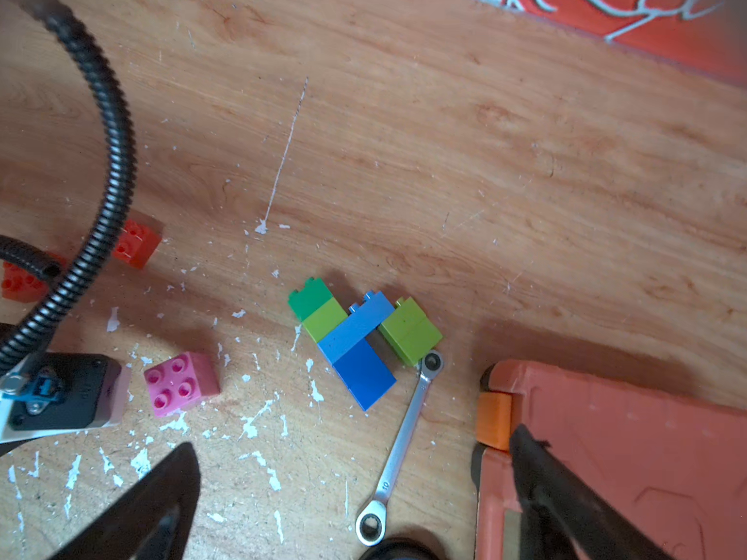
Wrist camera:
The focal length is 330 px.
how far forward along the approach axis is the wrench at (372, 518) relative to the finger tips 7.6 cm.
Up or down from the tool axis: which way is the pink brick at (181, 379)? Down.
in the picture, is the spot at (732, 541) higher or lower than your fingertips Lower.
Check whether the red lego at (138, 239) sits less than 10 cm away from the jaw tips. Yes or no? No.
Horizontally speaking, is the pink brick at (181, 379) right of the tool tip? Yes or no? No.
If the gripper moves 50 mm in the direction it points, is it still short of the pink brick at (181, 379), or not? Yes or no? Yes.
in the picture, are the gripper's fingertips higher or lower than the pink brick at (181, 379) Lower.
